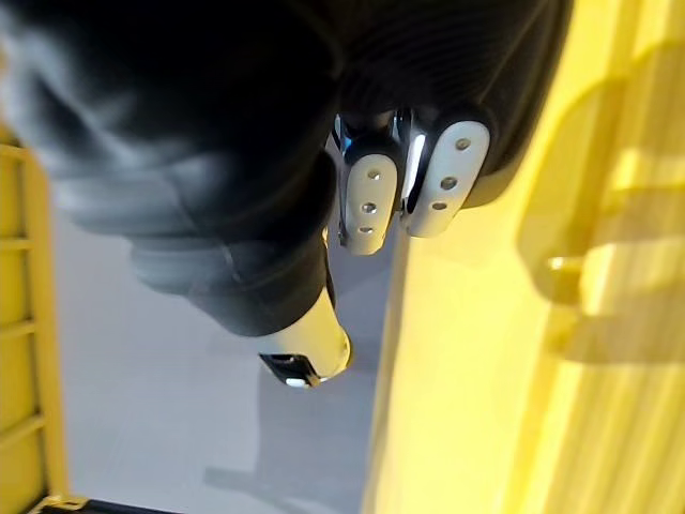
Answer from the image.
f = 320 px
Who is nearer to the camera, point (451, 157) or point (666, 434)? Use a full sentence.

Between point (451, 157) and point (666, 434), the one closer to the camera is point (666, 434).

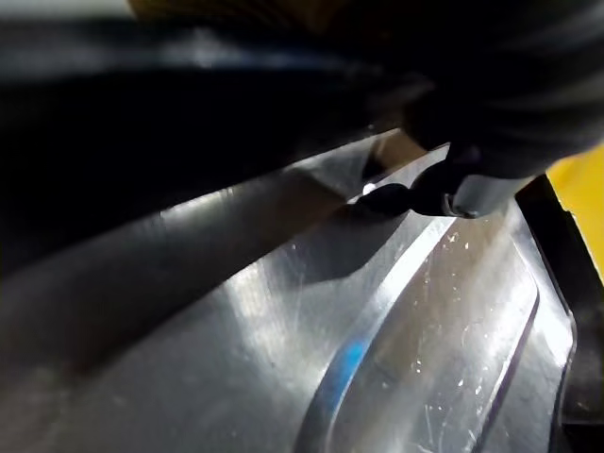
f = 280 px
Who is nearer to the camera, point (55, 377) or point (447, 200)? Use a full sentence.

Between point (55, 377) and point (447, 200), the one closer to the camera is point (55, 377).

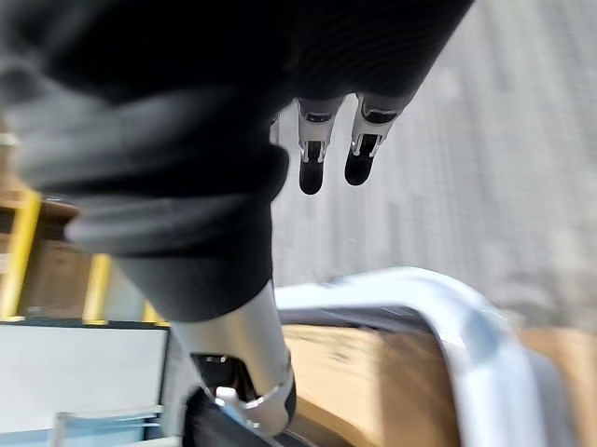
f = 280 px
Who is nearer to the camera, point (561, 68) or point (503, 399)? Use a full sentence.

Between point (561, 68) and point (503, 399), the one closer to the camera is point (503, 399).

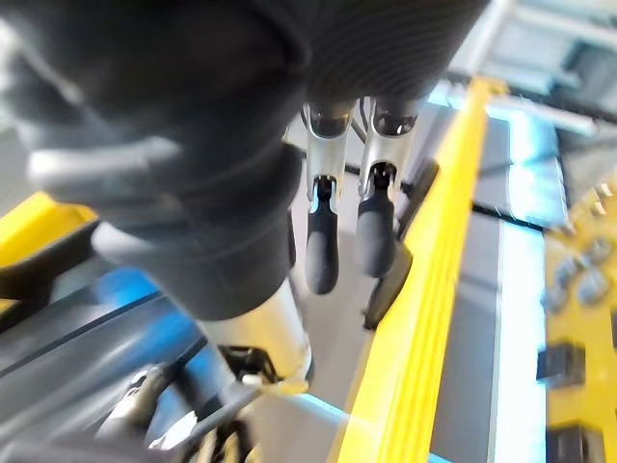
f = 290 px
Who is nearer to the camera, point (344, 130) or point (404, 120)? Use a full sentence.

Between point (344, 130) and point (404, 120), the one closer to the camera is point (404, 120).

